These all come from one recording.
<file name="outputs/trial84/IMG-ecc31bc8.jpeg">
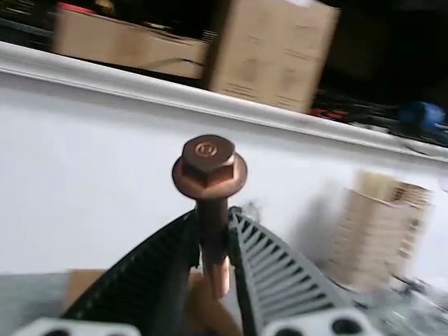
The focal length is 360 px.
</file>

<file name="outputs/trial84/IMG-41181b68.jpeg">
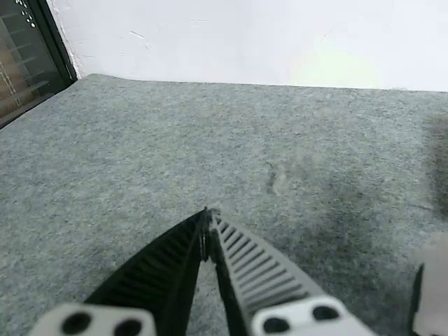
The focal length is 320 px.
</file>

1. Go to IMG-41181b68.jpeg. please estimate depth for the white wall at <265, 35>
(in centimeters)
41.7 cm
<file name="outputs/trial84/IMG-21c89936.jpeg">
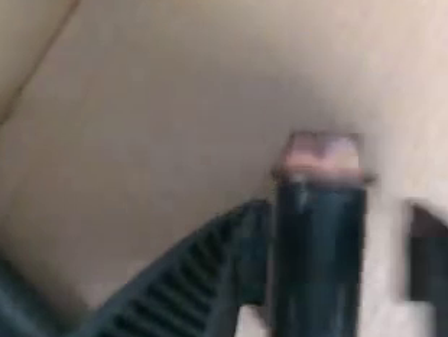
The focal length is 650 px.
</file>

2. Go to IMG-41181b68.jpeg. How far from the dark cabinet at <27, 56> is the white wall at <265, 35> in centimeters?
35.7 cm
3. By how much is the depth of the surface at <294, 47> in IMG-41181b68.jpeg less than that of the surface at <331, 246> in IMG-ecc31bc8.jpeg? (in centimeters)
31.6 cm
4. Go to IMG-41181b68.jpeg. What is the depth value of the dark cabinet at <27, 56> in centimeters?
47.8 cm
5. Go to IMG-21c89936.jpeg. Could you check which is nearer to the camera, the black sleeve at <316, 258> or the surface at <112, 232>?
The black sleeve at <316, 258>
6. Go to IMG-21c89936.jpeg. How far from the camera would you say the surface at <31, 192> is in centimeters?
14.8 cm
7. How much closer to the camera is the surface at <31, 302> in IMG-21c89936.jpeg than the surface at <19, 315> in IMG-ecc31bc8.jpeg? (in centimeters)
22.7 cm
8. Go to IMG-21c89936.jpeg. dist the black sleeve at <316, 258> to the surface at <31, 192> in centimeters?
6.5 cm
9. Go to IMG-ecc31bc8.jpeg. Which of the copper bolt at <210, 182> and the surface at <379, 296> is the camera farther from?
The surface at <379, 296>
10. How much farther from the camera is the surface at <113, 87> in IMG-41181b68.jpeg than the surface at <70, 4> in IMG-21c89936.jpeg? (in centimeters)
35.6 cm
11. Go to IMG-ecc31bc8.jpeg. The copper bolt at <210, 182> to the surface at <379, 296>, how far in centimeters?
63.3 cm
